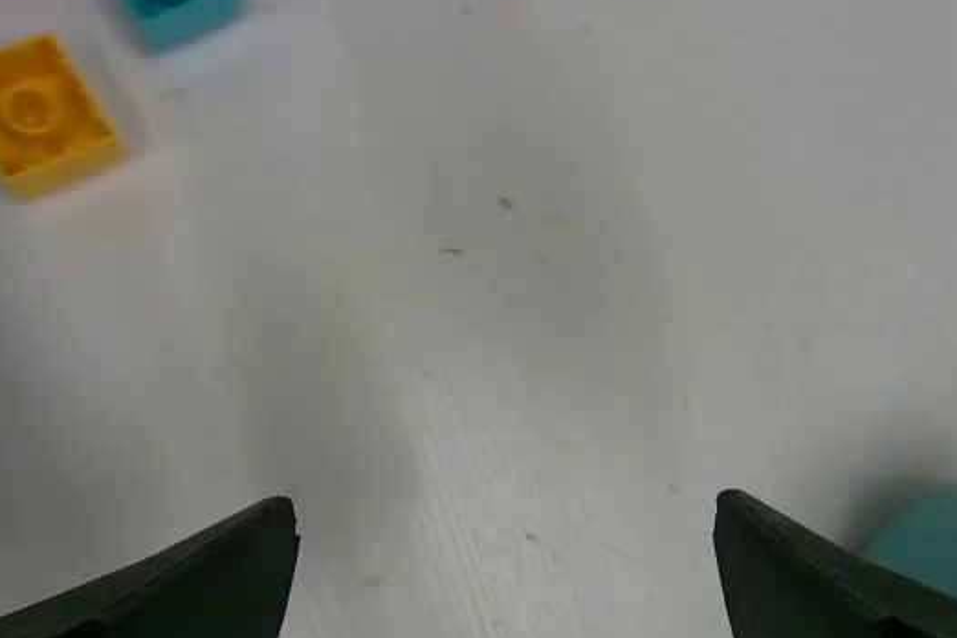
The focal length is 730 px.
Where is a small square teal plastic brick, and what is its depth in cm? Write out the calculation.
Location: (173, 6)
Edges: (129, 11), (241, 11)
Size in pixels = 241 - 129 = 112 px
True size ≈ 3.4 cm
Distance from the camera = focal length * true size / size in pixels = 730 * 3.4 / 112 = 22.2 cm
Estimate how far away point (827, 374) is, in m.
0.325
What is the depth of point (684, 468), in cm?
29.7
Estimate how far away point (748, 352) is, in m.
0.309
